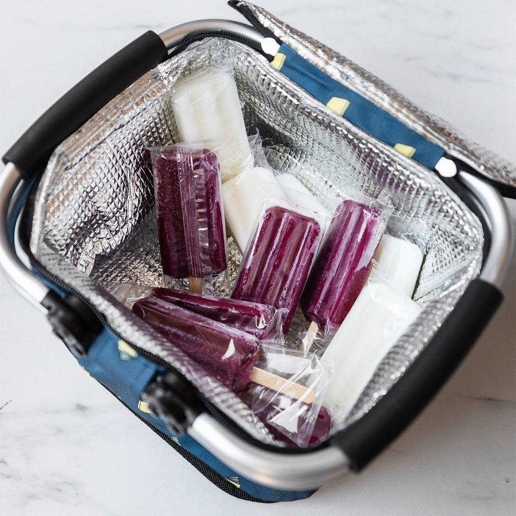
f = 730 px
Query: How far away from the viewer does the clear plastic wrapper at (223, 349) sit? Tell me briefly.
Result: Roughly 52.2 centimeters.
Query: Please identify which of the black rubber grip at (421, 377) and the wooden popsicle stick at (282, 385) is nearest the camera. Tell me briefly.
Result: The black rubber grip is nearer.
Query: Quick one: the spot at (414, 437) or the spot at (448, 158), which is farther out from the camera? Tell me briefly.
Result: The more distant is the spot at (414, 437).
Query: I'd like the distance from the camera to the zipper at (136, 348). Tell me briefly.
Result: Estimated at 47.1 centimeters.
Query: Straight-line distance, the wooden popsicle stick at (282, 385) to the zipper at (136, 348)? Tell me briefly.
Result: Estimated: 11.5 centimeters.
Query: What's the difference between how far the spot at (289, 86) is and how far the spot at (210, 395) is from the camera? Tell me briefly.
Result: My estimate is 10.6 centimeters.
